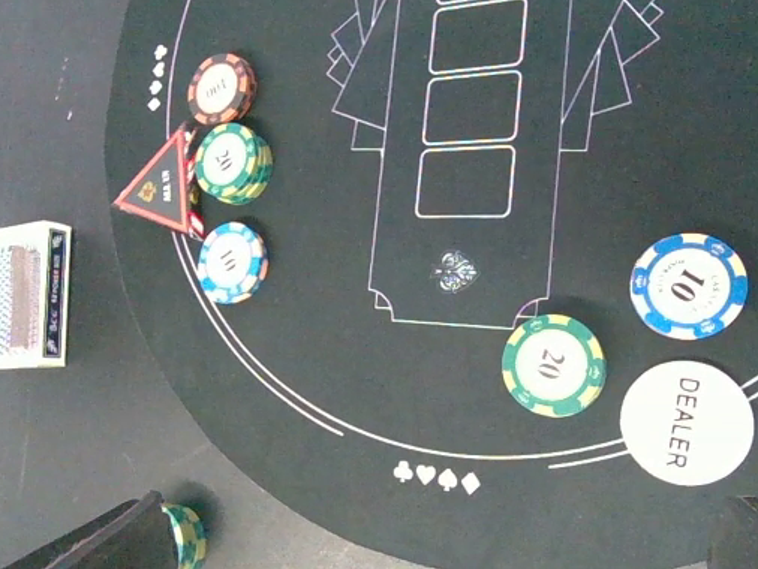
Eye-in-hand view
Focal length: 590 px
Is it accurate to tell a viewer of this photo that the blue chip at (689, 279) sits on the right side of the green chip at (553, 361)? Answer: Yes
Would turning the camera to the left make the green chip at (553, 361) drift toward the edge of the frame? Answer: Yes
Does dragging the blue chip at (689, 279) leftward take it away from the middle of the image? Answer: No
